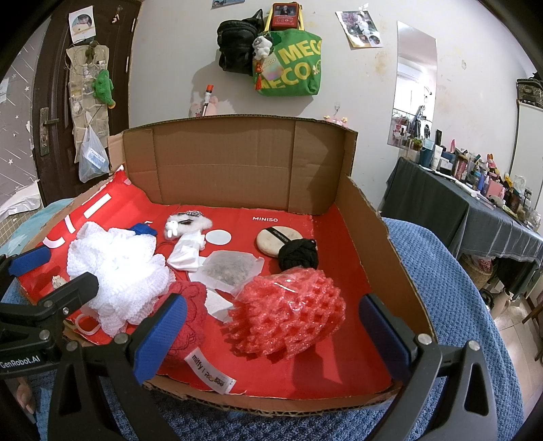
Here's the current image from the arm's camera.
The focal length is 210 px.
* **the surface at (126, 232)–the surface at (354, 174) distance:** 1.228 m
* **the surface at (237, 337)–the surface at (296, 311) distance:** 0.046 m
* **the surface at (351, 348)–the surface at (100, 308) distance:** 0.179 m
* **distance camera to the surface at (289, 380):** 0.114 m
